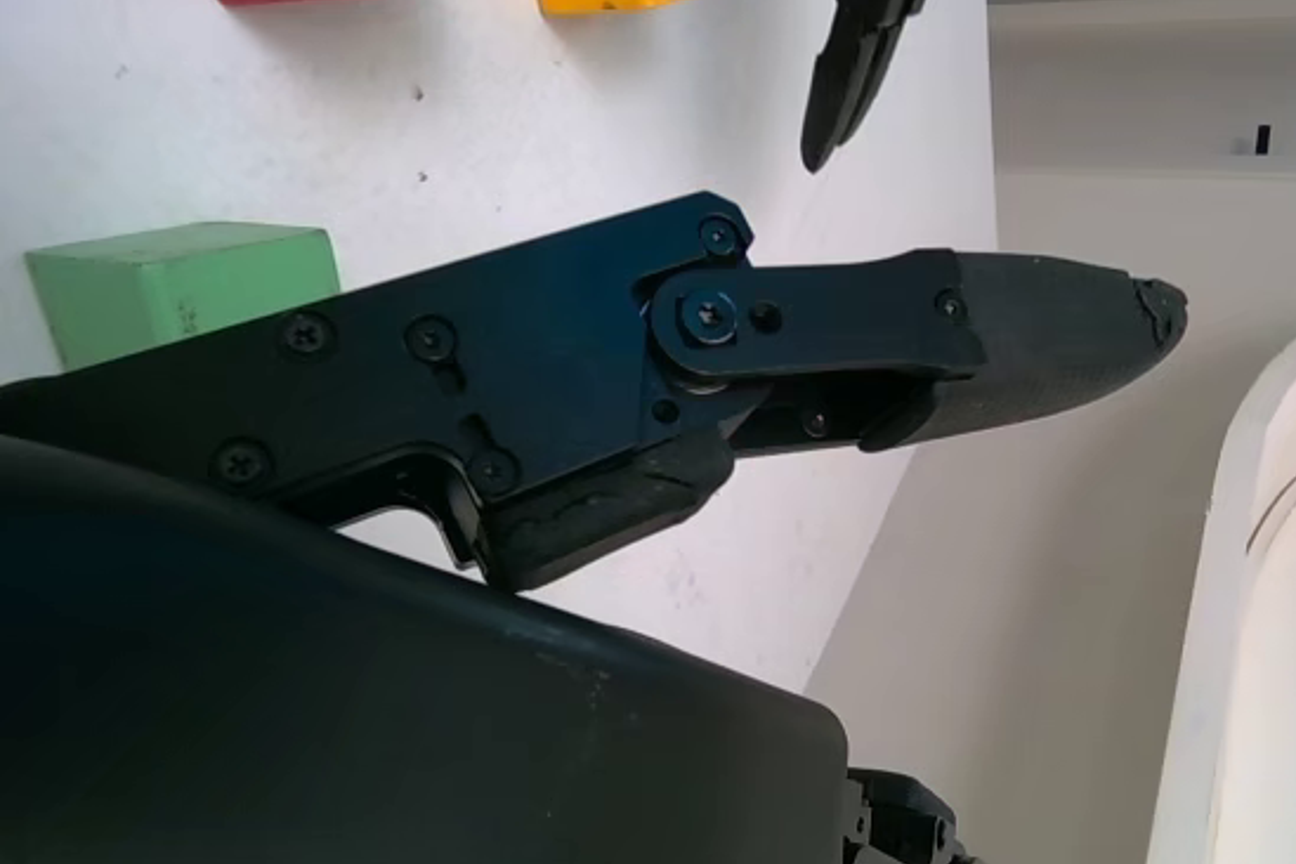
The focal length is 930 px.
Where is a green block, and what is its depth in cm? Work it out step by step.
Position in the image: (178, 291)
Endpoints: (43, 313), (327, 235)
Size in pixels = √((327 - 43)² + (313 - 235)²) = 295 px
True size ≈ 6.7 cm
Depth = focal length × true size / size in pixels = 930 × 6.7 / 295 = 21.1 cm
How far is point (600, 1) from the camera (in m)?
0.331
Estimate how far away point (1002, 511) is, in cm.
120.0
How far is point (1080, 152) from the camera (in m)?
1.961
